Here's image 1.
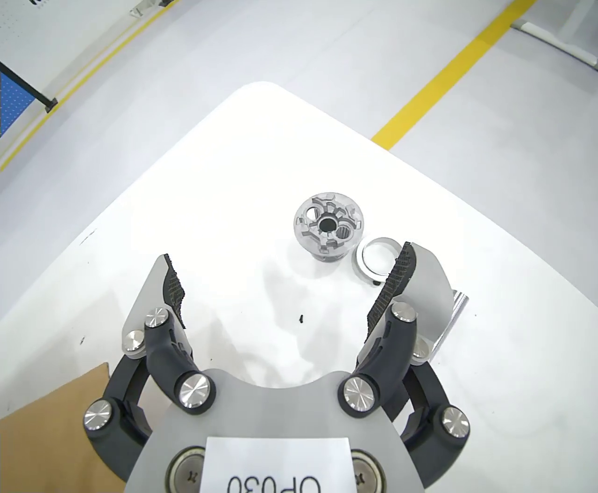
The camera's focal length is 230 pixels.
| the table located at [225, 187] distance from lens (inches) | 11.6 |
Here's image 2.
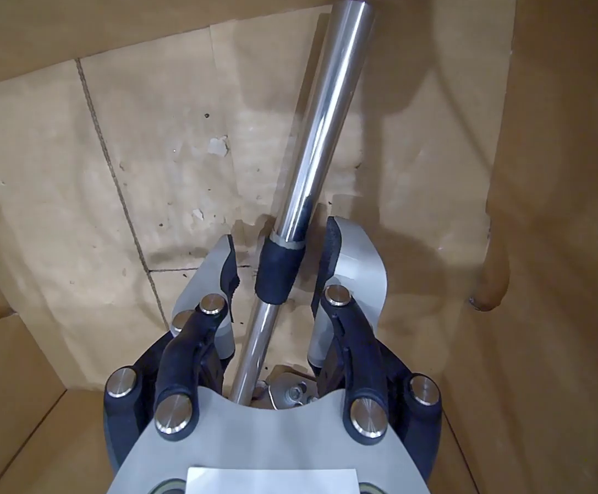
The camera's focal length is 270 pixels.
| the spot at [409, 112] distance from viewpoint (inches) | 12.0 |
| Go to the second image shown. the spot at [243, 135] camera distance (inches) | 12.4 |
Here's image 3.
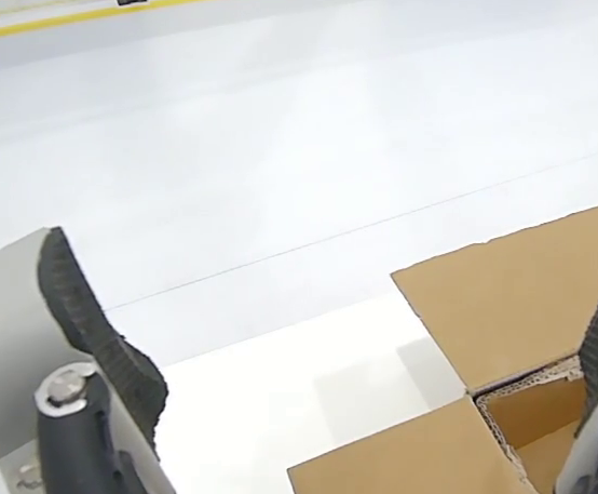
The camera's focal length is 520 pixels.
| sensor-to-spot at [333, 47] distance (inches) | 86.5 |
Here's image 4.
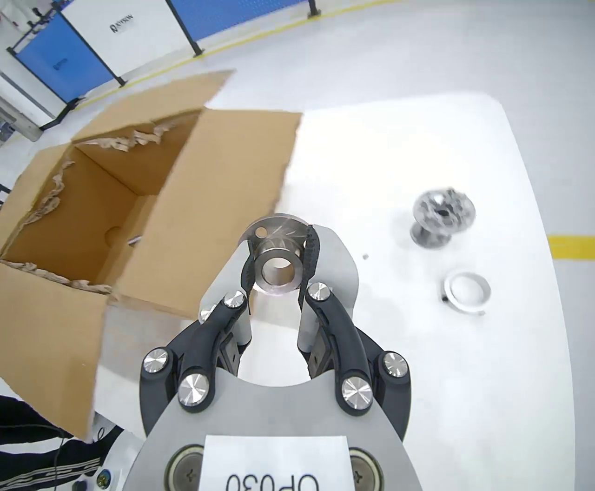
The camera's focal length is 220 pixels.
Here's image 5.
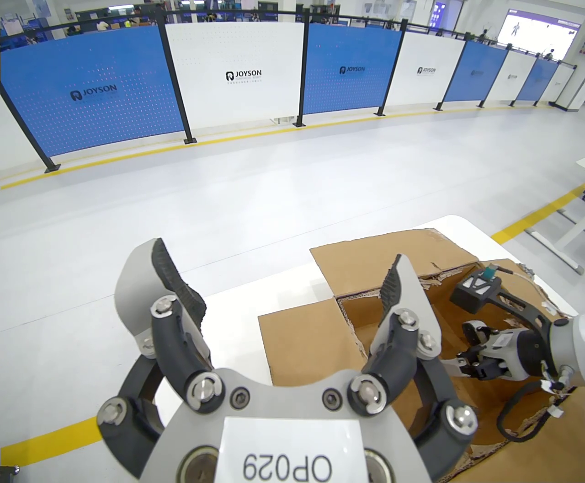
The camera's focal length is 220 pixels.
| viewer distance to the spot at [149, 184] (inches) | 74.2 |
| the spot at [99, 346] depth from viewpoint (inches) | 40.1 |
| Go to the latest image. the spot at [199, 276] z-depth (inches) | 50.5 |
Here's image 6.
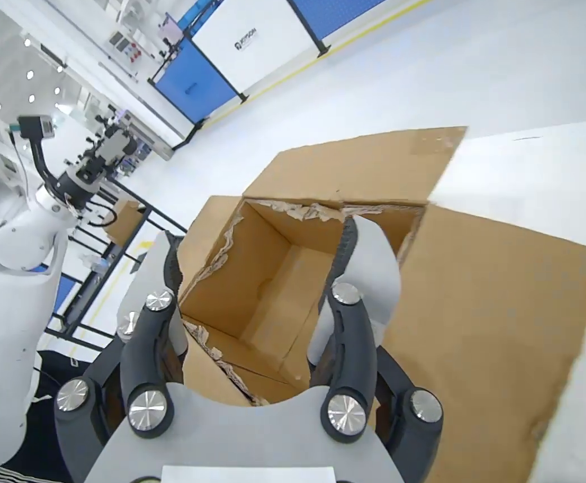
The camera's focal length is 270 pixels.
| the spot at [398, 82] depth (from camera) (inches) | 69.1 |
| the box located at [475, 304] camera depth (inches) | 8.1 |
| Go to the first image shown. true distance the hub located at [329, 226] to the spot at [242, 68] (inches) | 62.0 |
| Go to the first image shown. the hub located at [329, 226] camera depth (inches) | 7.5 |
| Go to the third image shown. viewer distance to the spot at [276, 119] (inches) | 73.4 |
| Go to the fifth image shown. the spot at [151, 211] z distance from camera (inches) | 65.0 |
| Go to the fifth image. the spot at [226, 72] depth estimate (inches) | 83.8 |
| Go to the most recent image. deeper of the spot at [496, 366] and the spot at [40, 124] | spot at [40, 124] |
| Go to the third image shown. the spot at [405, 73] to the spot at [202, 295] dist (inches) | 50.1 |
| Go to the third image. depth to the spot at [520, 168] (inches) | 65.1 |
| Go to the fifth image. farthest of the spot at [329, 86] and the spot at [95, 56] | spot at [329, 86] |
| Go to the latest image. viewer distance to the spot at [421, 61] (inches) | 67.3 |
